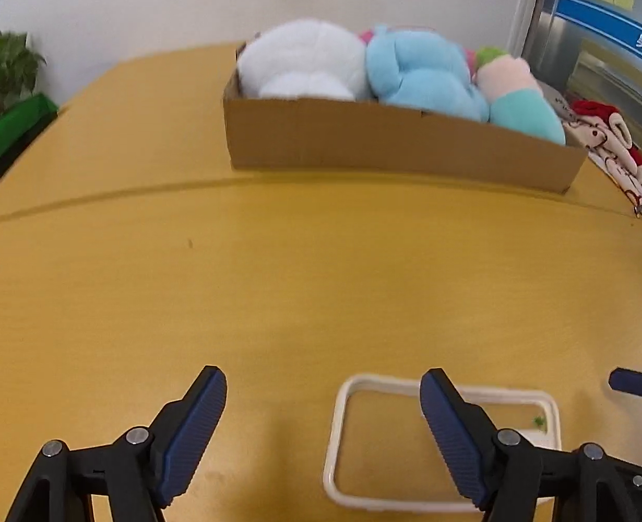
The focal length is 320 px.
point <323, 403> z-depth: 18 cm
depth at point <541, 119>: 29 cm
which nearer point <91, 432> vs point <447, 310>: point <91, 432>
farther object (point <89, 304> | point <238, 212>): point <238, 212>
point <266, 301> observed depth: 22 cm
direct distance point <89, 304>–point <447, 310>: 27 cm
